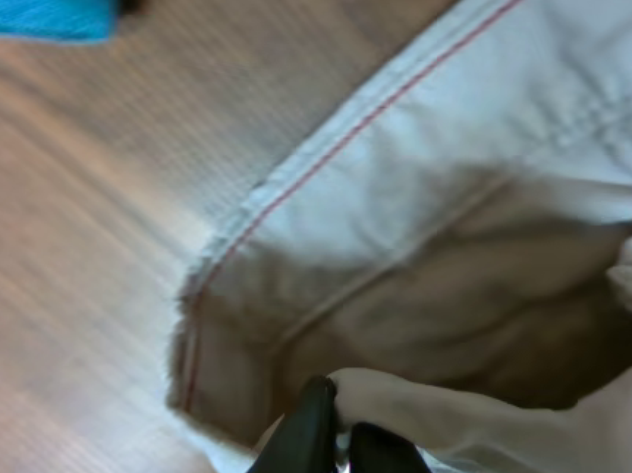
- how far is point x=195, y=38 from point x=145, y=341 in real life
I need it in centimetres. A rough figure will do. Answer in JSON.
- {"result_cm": 10}
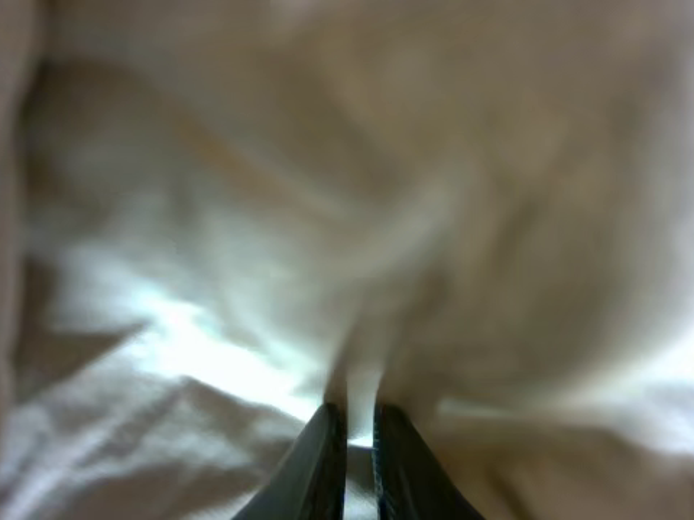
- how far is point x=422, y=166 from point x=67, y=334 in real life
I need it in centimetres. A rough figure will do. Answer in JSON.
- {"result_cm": 9}
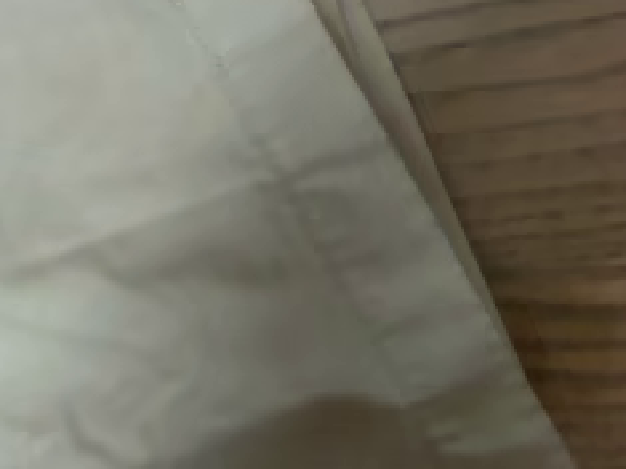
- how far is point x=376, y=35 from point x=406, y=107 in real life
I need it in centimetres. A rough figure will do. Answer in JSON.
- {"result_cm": 2}
